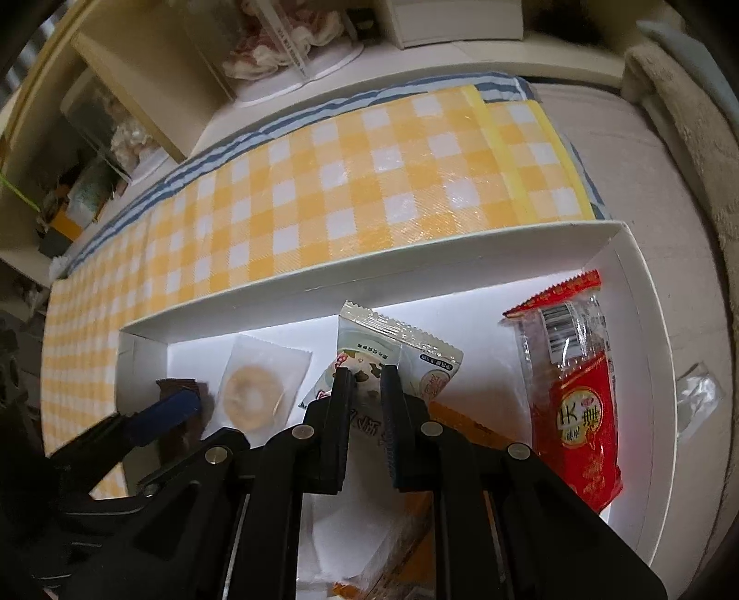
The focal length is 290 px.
Tell me which of the spot at pixel (435, 436) and the spot at pixel (257, 96) is more distant from the lens. Answer: The spot at pixel (257, 96) is further.
Check whether the distance from the camera to the spot at pixel (426, 261) exceeds 20 centimetres. Answer: no
which is deeper the spot at pixel (407, 506) or the spot at pixel (282, 375) Answer: The farther one is the spot at pixel (282, 375).
